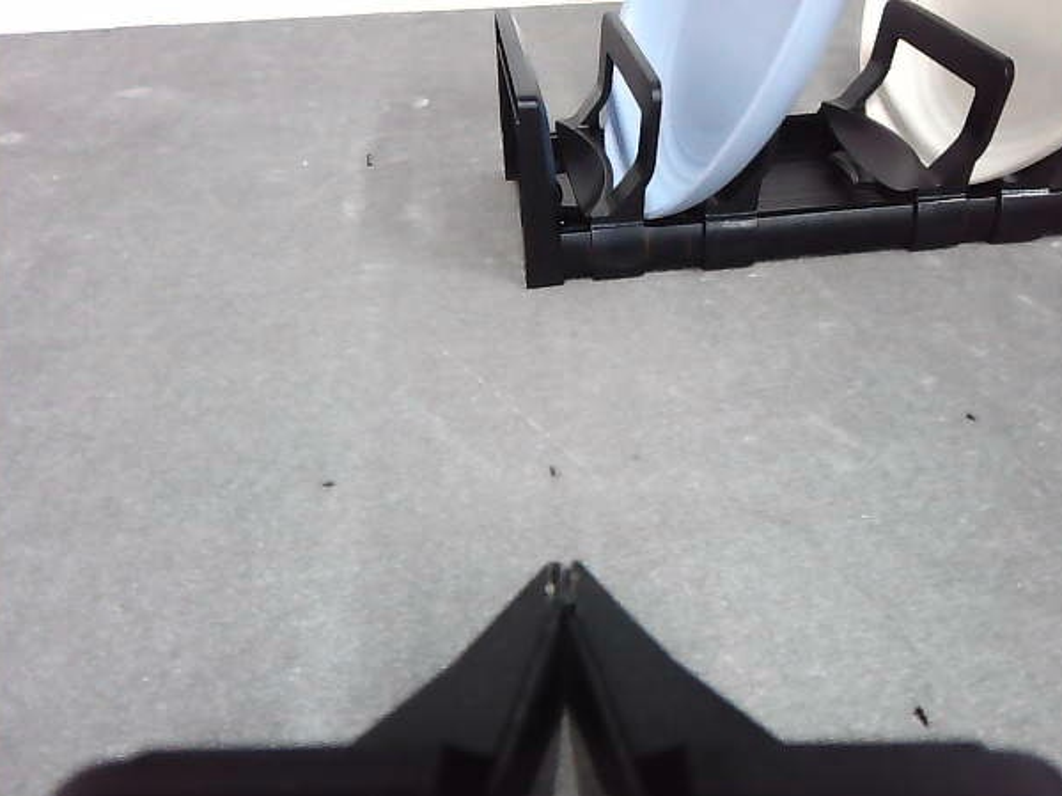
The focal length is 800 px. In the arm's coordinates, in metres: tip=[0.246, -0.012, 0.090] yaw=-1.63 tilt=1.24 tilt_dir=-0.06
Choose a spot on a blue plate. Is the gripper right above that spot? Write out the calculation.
Blue plate: at (727, 89)
Going straight down, the gripper lands: below the picture
Error right in the picture ≈ 0.070 m
Error up in the picture ≈ 0.279 m
Picture right, in the arm's axes = (cos(yaw), sin(yaw)) = (cos(-1.63), sin(-1.63)) = (-0.059, -0.998)
Picture up, in the arm's axes = (-sin(yaw), cos(yaw)) = (0.998, -0.059)
Move = error right * picture right + error up * picture up = 0.070 * (-0.059, -0.998) + 0.279 * (0.998, -0.059) = (0.274, -0.086) m
Target = tip + move = (0.246, -0.012) + (0.274, -0.086) = (0.520, -0.098) m
Distance to move = sqrt(0.274^2 + (-0.086)^2) = 0.287 m
Lined up (within 0.02 m)? 0.287 >= 0.02, so no
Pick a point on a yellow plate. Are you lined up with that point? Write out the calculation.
Yellow plate: at (1046, 71)
Going straight down, the gripper lands: below the picture
Error right in the picture ≈ 0.211 m
Error up in the picture ≈ 0.291 m
Picture right, in the arm's axes = (cos(yaw), sin(yaw)) = (cos(-1.63), sin(-1.63)) = (-0.059, -0.998)
Picture up, in the arm's axes = (-sin(yaw), cos(yaw)) = (0.998, -0.059)
Move = error right * picture right + error up * picture up = 0.211 * (-0.059, -0.998) + 0.291 * (0.998, -0.059) = (0.278, -0.228) m
Target = tip + move = (0.246, -0.012) + (0.278, -0.228) = (0.524, -0.240) m
Distance to move = sqrt(0.278^2 + (-0.228)^2) = 0.360 m
Lined up (within 0.02 m)? 0.360 >= 0.02, so no
